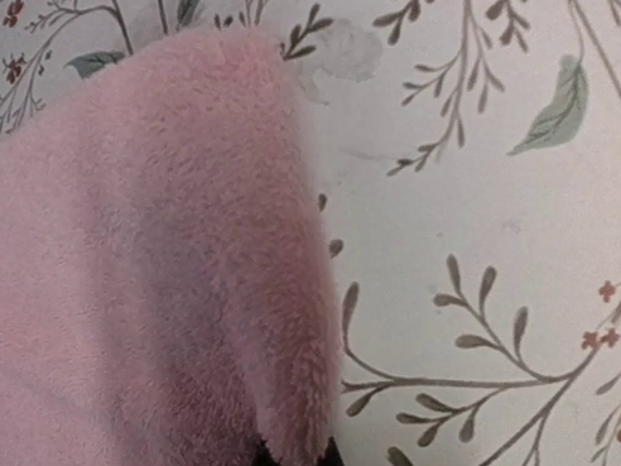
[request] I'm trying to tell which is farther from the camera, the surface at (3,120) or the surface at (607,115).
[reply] The surface at (3,120)
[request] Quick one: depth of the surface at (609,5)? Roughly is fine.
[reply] Approx. 8 cm
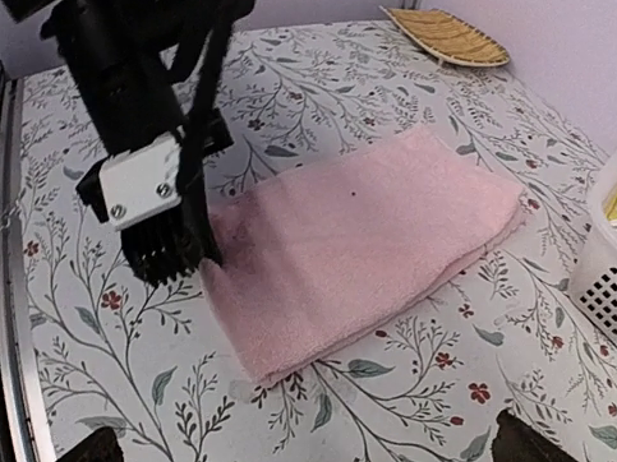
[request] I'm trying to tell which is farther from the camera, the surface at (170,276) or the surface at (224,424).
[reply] The surface at (224,424)
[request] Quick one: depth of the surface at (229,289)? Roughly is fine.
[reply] Approx. 31 cm
